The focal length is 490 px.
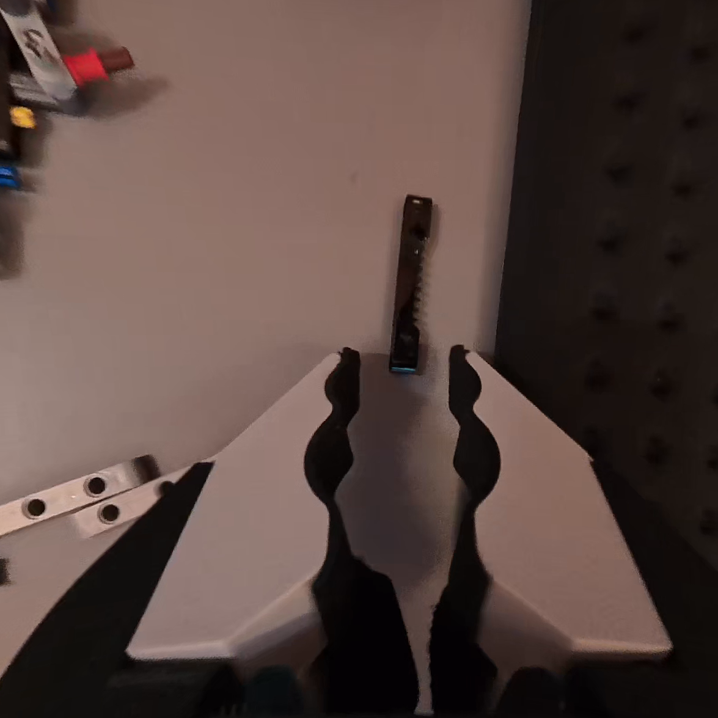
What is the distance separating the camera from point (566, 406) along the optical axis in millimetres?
142

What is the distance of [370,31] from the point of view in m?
0.169

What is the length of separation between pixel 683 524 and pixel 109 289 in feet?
0.621

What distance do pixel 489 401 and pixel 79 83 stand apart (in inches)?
5.34

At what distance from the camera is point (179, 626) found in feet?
0.213

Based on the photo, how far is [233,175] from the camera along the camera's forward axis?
16.1 centimetres

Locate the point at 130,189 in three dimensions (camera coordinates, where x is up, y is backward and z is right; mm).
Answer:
(47, -158, -65)

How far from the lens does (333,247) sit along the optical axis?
16.2cm

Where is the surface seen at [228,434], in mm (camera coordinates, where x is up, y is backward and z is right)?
(-25, -154, -39)

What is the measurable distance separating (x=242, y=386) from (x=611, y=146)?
13.4 centimetres

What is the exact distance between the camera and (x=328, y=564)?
7.2cm

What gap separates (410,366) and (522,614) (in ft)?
0.320

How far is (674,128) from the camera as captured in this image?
153 millimetres

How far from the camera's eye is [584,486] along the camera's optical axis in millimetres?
83

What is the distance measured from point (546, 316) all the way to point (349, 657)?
0.125 m

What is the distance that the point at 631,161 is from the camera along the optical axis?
15.1cm

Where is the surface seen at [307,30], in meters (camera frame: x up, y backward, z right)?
(0.099, -0.167, -0.014)
